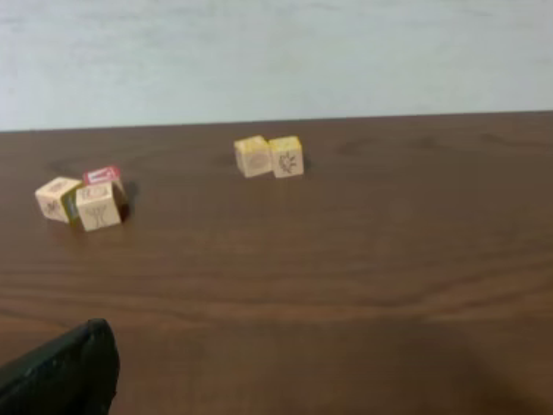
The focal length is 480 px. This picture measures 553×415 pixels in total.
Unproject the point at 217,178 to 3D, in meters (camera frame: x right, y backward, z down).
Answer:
(-0.056, -0.487, -0.030)

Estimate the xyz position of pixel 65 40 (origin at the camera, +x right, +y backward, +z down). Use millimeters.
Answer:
(-241, -576, -194)

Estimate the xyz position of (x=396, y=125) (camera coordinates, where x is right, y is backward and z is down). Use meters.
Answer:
(0.142, -0.543, -0.097)

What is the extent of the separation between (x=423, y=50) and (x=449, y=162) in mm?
145

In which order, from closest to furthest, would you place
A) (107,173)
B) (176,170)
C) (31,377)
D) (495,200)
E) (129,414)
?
(31,377)
(129,414)
(495,200)
(107,173)
(176,170)

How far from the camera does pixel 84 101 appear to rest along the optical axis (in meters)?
0.615

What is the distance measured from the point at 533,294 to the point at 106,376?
0.956 ft

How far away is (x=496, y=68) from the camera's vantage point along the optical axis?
0.515 m

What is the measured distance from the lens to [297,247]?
381 mm

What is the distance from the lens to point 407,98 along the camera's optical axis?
0.549 m

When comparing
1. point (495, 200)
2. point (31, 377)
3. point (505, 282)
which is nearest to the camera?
point (31, 377)

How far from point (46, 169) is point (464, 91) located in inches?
18.77

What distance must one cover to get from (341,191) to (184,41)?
267 mm

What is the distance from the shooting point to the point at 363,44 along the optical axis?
20.61 inches

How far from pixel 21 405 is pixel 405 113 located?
540 millimetres

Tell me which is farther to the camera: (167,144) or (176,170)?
(167,144)

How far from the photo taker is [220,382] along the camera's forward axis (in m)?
0.289

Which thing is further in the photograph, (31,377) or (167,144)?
(167,144)

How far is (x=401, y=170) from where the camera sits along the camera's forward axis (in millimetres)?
455

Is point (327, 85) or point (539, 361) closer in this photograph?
point (539, 361)

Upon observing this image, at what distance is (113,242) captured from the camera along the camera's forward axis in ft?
1.373

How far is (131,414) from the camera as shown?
11.19 inches

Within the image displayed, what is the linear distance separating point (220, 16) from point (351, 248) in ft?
1.044
